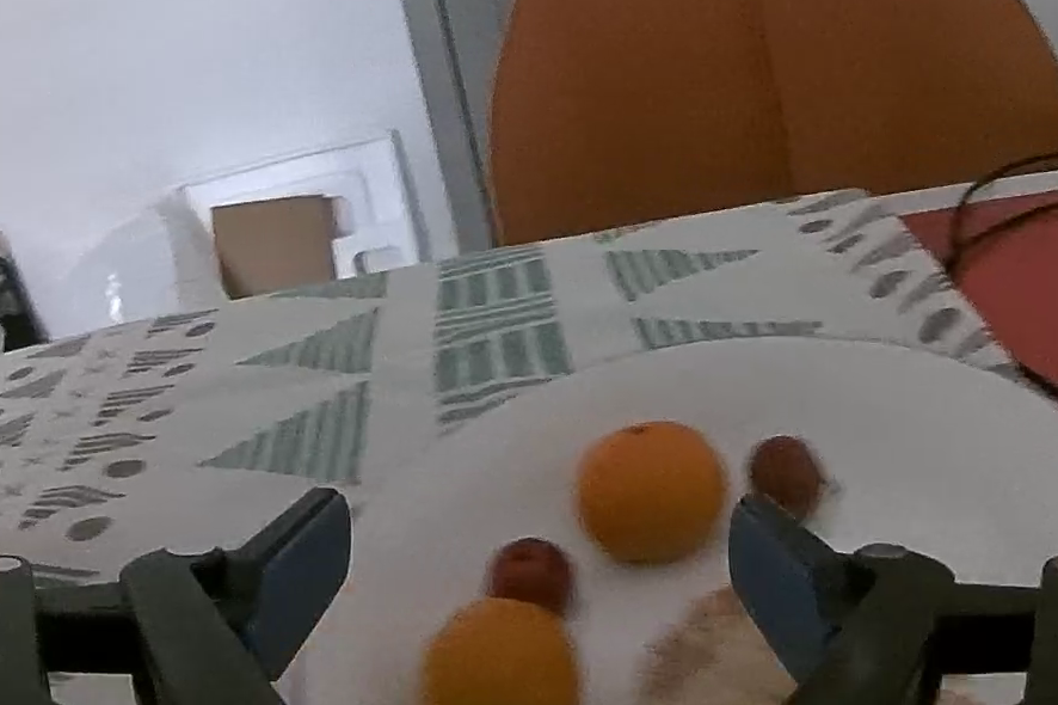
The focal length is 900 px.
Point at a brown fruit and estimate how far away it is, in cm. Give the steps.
Pixel: (531, 569)
Opposite edges: (492, 561), (572, 583)
Size in the image = sqrt((572 - 492)^2 + (583 - 561)^2) = 83 px
Real size ≈ 2.2 cm
Distance from the camera = focal length * real size / size in the image = 900 * 2.2 / 83 = 23.9 cm
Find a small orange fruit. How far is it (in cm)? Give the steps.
Pixel: (651, 488)
Opposite edges: (576, 492), (726, 492)
Size in the image = 726 - 576 = 150 px
Real size ≈ 4.2 cm
Distance from the camera = focal length * real size / size in the image = 900 * 4.2 / 150 = 25.2 cm
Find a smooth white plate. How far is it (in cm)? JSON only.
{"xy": [949, 461], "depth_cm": 22.8}
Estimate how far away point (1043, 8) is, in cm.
100.6
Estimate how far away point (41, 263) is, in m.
1.76
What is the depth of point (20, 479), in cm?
35.6
